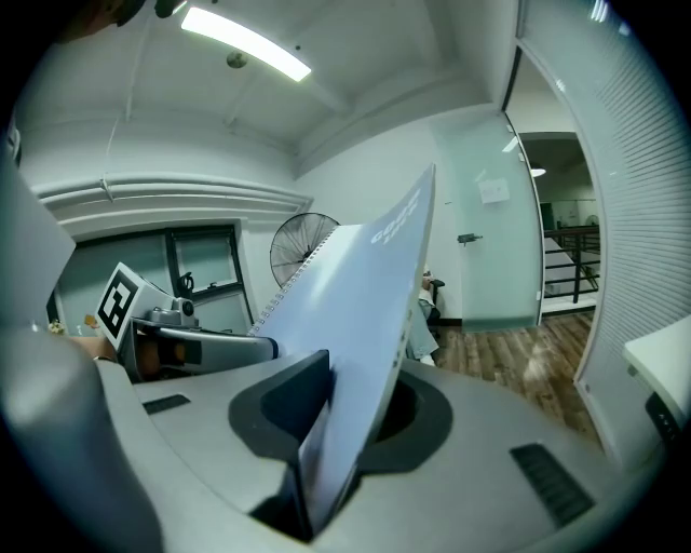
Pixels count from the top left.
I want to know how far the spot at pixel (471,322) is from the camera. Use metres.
I'd estimate 1.44 m.
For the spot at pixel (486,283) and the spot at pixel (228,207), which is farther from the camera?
The spot at pixel (228,207), by depth.
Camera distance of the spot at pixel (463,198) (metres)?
Roughly 1.31 m.
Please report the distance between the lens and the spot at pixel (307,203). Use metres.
2.48 m.
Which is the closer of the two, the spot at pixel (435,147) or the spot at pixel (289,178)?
The spot at pixel (435,147) is closer to the camera.
